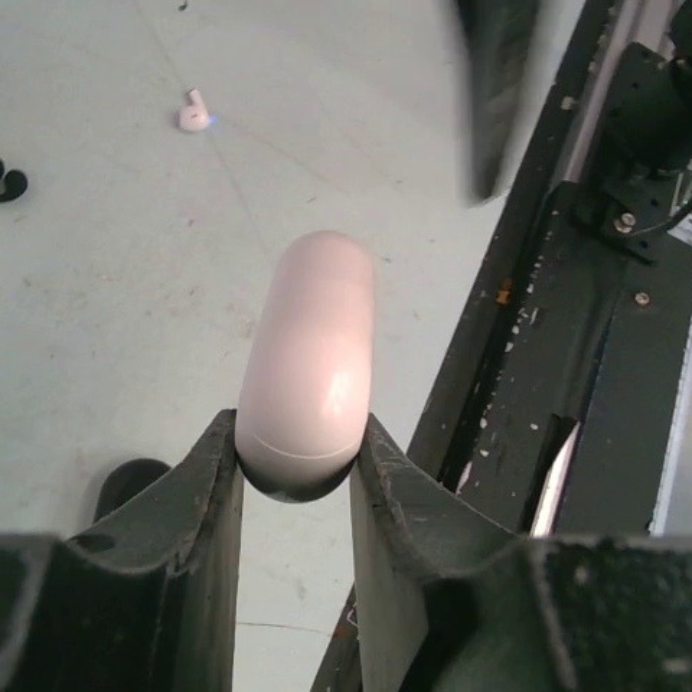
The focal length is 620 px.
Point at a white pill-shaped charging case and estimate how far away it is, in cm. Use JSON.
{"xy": [306, 389], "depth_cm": 11.2}
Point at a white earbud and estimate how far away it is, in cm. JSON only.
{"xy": [192, 118], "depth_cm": 36.9}
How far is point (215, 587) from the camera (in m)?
0.095
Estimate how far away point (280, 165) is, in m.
0.383
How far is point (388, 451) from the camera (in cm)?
11.5
